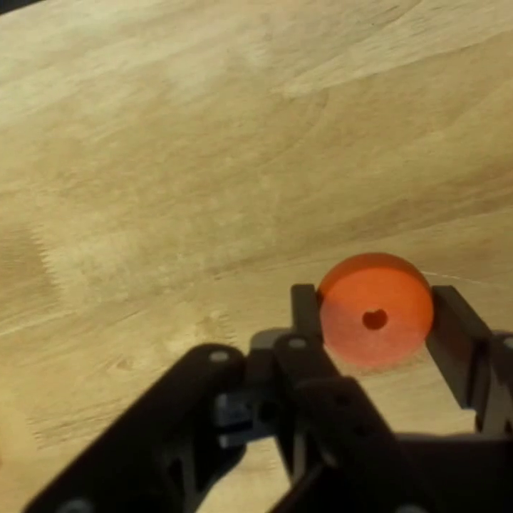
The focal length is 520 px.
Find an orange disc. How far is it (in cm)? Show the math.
Pixel: (375, 291)
Opposite edges: (372, 253), (381, 366)
Size in pixels = √((381 − 372)² + (366 − 253)²) = 113 px
Real size ≈ 3.7 cm
Depth = focal length × real size / size in pixels = 520 × 3.7 / 113 = 17.0 cm
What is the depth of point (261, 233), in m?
0.26
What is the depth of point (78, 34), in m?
0.24
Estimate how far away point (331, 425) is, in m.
0.09
